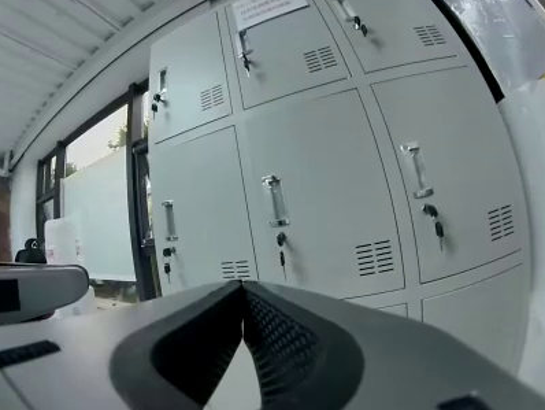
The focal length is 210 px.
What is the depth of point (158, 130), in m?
0.597
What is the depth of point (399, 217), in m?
0.338
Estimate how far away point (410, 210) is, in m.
0.332
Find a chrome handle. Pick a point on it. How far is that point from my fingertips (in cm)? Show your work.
Where the fingertips would meet: at (231, 280), depth ≈ 10.7 cm
Chrome handle: at (271, 184), depth ≈ 44.2 cm
Forward = object depth - fingertip depth = 44.2 - 10.7 = 33.5 cm
Right of the fingertips ≈ 6.7 cm
Down from the fingertips ≈ -5.1 cm
Total distance = √(forward² + right² + down²) = √(33.5² + 6.7² + (-5.1)²) = 34.5 cm
